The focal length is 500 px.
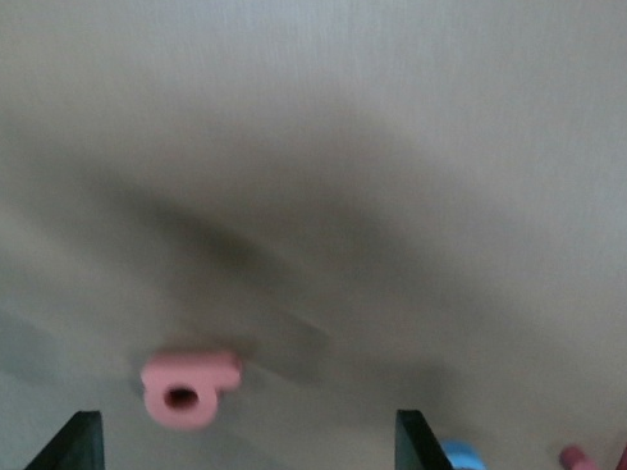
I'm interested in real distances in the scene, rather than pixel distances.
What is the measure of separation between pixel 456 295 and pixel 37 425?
152 millimetres

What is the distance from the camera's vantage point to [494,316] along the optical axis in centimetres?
16.7

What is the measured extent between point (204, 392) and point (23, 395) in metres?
0.07

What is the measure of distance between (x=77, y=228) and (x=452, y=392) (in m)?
0.14

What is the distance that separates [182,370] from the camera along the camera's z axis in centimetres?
15.9

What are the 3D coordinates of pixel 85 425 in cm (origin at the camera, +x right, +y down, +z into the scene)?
(-6.4, 5.3, 13.4)

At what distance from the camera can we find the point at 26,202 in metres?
0.14

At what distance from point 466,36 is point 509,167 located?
0.04 m

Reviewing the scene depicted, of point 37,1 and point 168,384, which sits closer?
point 37,1

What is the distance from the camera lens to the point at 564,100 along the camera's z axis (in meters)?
0.14

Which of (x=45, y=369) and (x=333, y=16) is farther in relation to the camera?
(x=45, y=369)

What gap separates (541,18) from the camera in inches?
5.41

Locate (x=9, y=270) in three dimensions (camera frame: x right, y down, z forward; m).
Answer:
(-0.096, 0.011, 0.151)

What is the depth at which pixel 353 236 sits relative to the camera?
0.15m

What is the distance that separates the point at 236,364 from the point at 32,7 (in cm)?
12.1

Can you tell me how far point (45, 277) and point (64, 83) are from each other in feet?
0.20

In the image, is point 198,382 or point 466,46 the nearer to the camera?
point 466,46

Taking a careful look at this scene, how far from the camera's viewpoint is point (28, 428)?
0.558 ft

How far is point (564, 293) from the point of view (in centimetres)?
16.6

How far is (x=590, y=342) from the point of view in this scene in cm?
17.2

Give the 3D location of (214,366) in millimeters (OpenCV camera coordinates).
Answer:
(-33, 43, 161)
